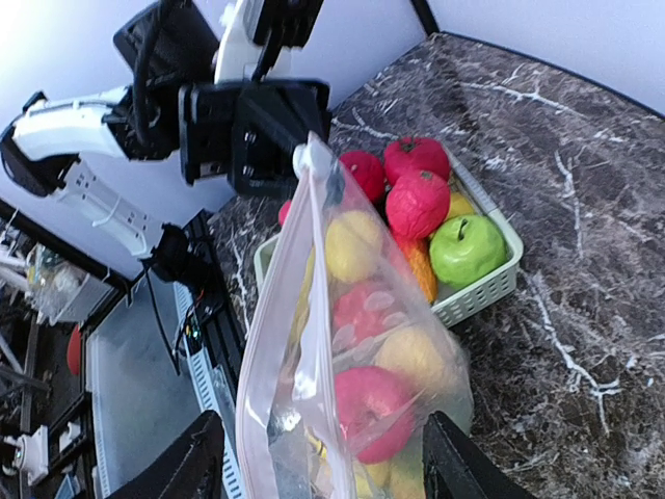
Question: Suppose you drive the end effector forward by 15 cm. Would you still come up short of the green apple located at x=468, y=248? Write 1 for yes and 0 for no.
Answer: 1

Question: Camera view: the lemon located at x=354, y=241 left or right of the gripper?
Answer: right

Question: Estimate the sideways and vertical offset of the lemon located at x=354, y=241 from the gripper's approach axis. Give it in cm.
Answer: right 1.4 cm, then up 2.1 cm

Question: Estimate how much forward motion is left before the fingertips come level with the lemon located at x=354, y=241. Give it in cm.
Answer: 8.6 cm

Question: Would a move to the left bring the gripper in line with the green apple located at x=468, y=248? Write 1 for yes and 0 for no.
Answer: 0

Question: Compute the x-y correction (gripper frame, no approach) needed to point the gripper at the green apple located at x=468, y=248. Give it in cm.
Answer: right 13.4 cm, then down 4.7 cm

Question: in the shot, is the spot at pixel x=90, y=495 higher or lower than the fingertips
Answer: lower

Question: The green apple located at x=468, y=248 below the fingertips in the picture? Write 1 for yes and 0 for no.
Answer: 0

